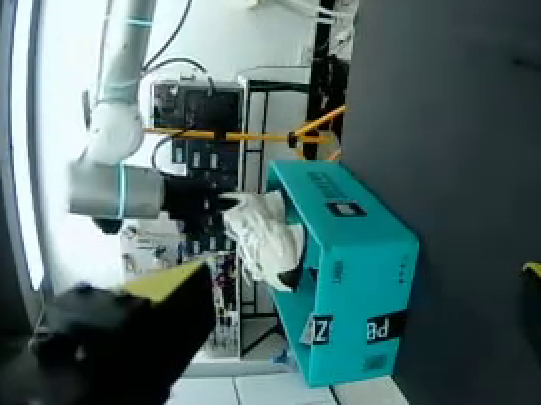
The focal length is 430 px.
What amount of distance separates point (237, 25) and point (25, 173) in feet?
6.850

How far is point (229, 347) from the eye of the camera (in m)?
3.579

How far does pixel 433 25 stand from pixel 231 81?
2.797 m

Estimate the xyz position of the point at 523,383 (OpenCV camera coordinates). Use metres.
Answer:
(0.266, 0.221, 0.384)

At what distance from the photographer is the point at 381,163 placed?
0.732 m

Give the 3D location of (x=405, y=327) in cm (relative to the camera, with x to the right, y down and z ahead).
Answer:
(21.2, 21.4, 65.3)

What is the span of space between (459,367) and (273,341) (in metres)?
3.435

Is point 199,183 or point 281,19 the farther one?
point 281,19

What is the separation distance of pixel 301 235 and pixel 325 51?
285.3 cm

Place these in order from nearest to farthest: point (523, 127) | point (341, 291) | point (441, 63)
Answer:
point (523, 127)
point (441, 63)
point (341, 291)

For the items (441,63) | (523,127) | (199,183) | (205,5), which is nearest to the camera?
(523,127)

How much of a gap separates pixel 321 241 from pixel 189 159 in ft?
8.579

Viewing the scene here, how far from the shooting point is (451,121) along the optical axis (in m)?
0.514

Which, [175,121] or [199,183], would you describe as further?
[175,121]

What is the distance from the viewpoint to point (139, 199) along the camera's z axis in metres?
0.740

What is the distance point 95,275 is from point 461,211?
3750 millimetres

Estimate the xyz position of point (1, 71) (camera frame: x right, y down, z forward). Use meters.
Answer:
(-2.071, -0.822, 2.581)

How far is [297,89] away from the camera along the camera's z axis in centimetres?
322.4

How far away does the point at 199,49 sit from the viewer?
306.1 centimetres

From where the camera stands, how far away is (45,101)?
2.975m

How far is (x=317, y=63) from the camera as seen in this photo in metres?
3.246

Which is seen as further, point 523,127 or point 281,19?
point 281,19

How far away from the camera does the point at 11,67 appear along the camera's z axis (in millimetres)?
2622
